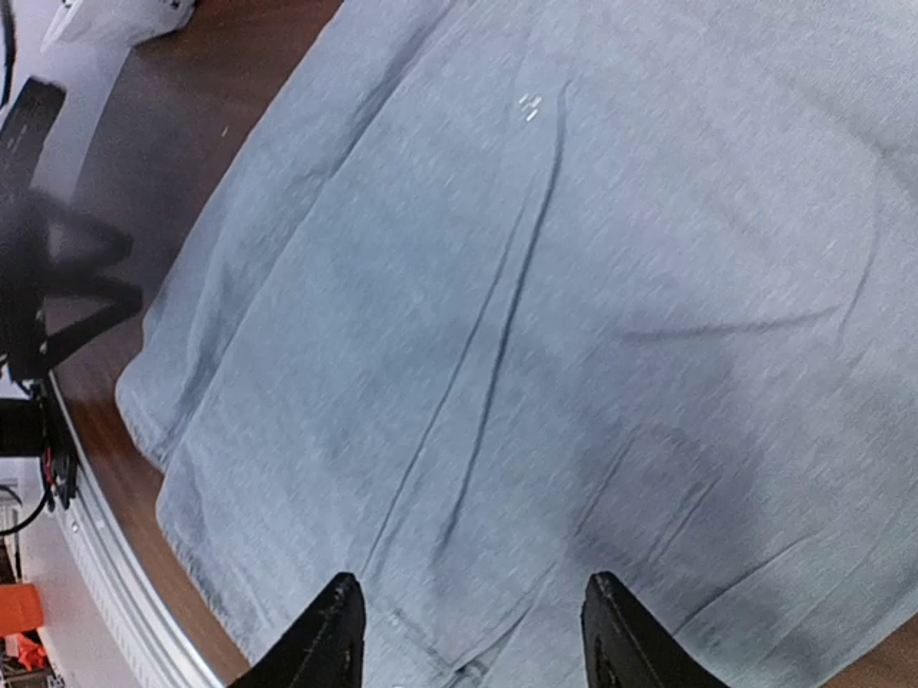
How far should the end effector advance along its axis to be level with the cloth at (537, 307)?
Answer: roughly 63mm
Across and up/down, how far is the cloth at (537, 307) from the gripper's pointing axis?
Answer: right by 18mm, up by 42mm
